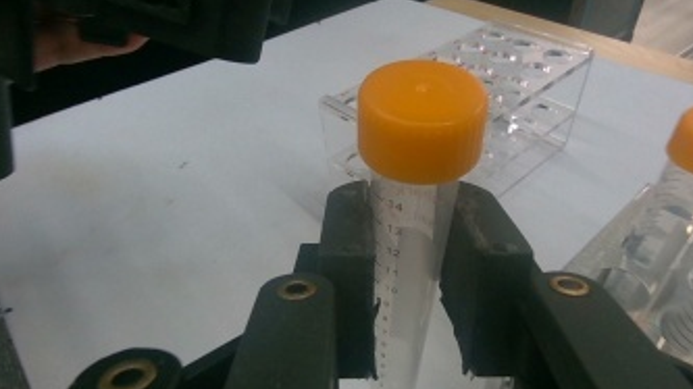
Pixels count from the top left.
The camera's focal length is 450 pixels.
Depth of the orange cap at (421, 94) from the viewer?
About 2.6 inches

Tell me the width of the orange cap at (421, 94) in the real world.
About 0.7 inches

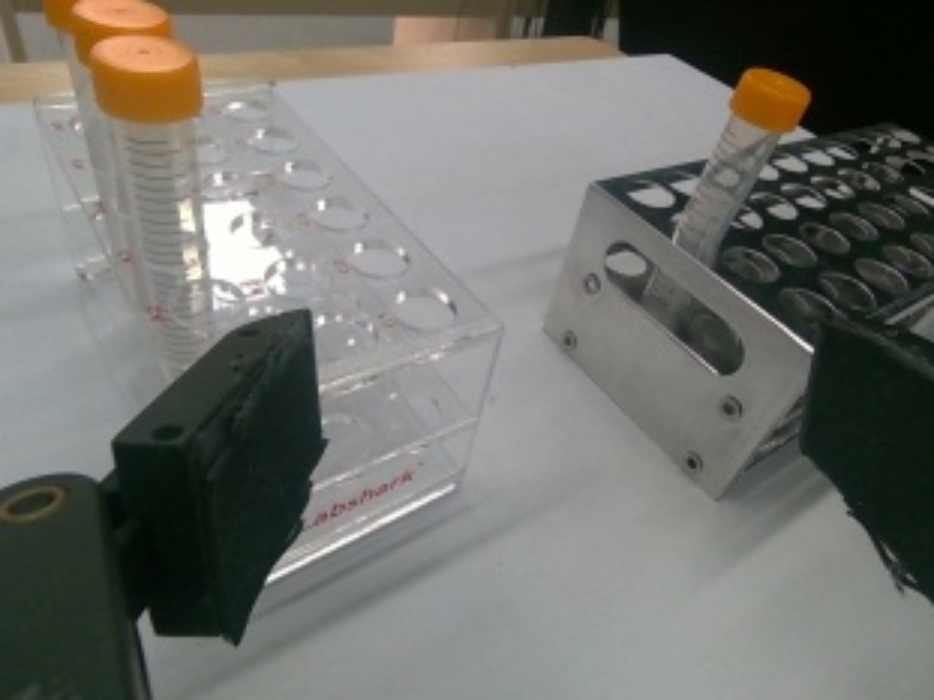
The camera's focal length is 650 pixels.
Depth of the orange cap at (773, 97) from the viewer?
About 7.4 inches

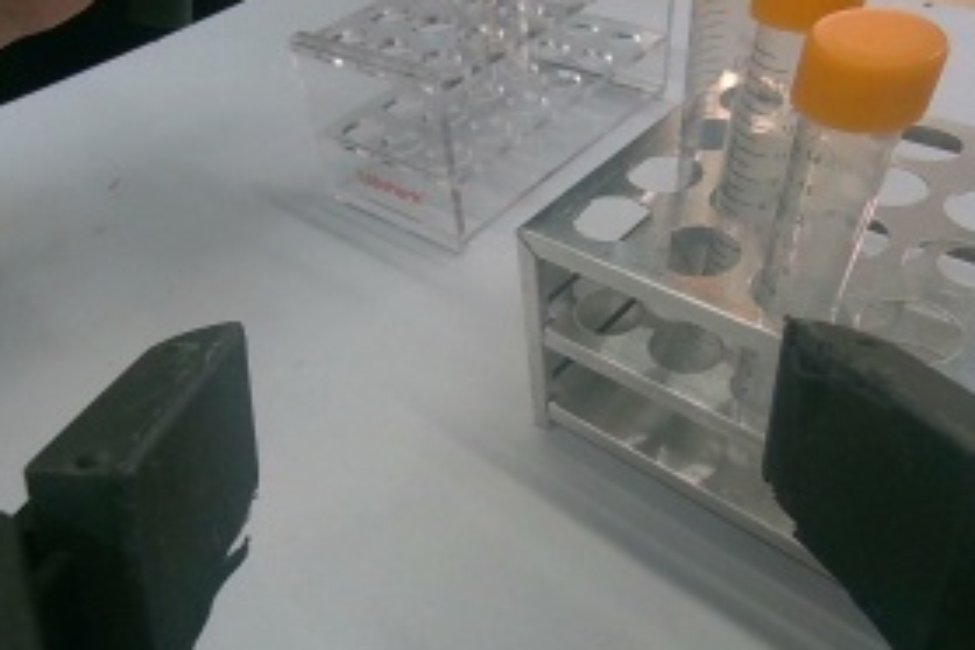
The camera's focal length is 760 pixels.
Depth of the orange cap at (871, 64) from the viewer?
About 4.5 inches

